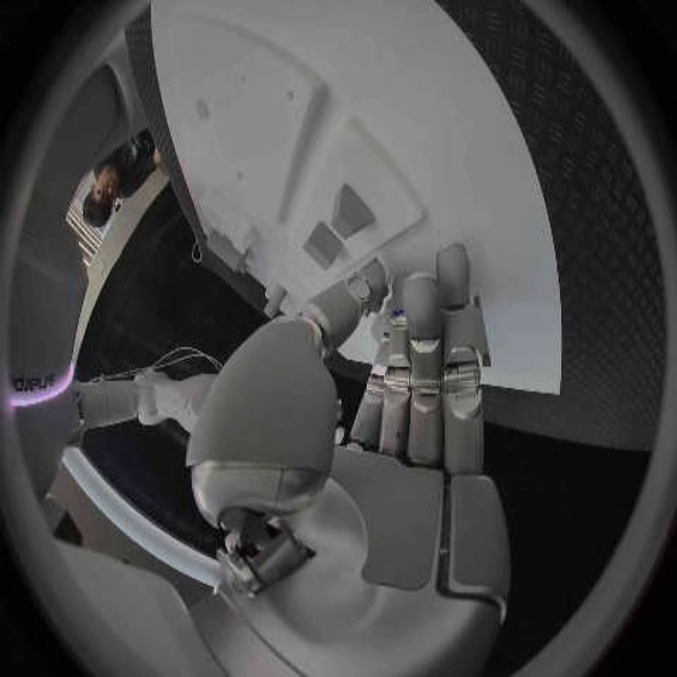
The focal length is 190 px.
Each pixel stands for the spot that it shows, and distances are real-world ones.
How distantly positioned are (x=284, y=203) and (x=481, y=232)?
14.0cm

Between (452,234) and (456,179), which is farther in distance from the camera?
(452,234)

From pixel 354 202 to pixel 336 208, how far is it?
10 millimetres

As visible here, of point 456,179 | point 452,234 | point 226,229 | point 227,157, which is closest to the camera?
point 456,179

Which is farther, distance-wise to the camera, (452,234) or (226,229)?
(226,229)

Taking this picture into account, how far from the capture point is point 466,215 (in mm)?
72

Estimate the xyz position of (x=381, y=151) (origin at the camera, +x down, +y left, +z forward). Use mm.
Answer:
(-68, -18, 71)

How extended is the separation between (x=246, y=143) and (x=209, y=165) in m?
0.08

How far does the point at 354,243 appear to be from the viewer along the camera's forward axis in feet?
0.41

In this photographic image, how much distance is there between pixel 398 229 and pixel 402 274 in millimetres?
37

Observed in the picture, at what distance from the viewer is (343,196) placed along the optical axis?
88 mm

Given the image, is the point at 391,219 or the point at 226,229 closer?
the point at 391,219

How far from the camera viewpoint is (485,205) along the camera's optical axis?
63 mm

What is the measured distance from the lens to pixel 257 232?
0.663 ft

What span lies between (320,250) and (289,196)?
5.1 cm

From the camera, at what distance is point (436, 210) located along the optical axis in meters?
0.08

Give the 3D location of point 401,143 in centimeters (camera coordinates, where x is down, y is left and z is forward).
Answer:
(-6.8, -2.5, 6.5)

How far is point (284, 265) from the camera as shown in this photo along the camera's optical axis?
0.23 m

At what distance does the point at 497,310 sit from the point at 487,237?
0.138 ft

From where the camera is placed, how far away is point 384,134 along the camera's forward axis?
6.5cm

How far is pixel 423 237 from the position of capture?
0.10 m

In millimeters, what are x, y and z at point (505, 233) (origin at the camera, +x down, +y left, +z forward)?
(-39, -75, 64)

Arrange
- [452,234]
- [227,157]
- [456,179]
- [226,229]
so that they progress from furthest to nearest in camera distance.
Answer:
1. [226,229]
2. [227,157]
3. [452,234]
4. [456,179]
